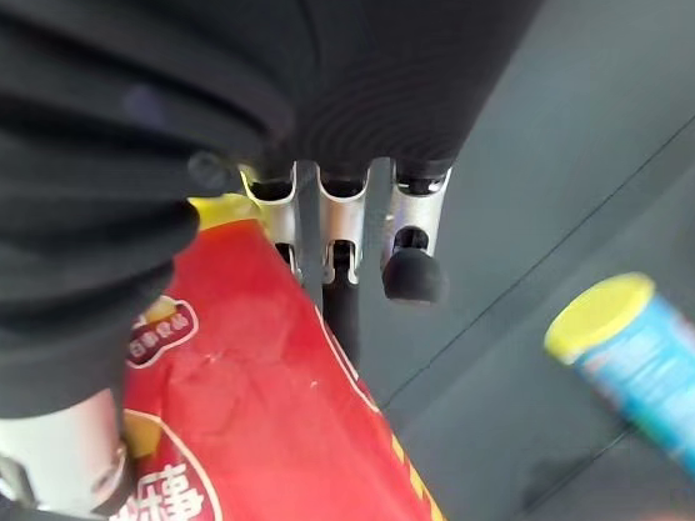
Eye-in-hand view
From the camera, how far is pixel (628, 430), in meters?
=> About 0.443 meters.
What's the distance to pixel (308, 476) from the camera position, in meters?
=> About 0.095 meters.
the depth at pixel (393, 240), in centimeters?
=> The depth is 13.7 centimeters.
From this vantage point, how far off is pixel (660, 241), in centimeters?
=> Estimated at 42.3 centimeters.
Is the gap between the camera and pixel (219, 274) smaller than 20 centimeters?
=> Yes.
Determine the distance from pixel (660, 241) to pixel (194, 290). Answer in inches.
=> About 19.1 inches, straight-line.
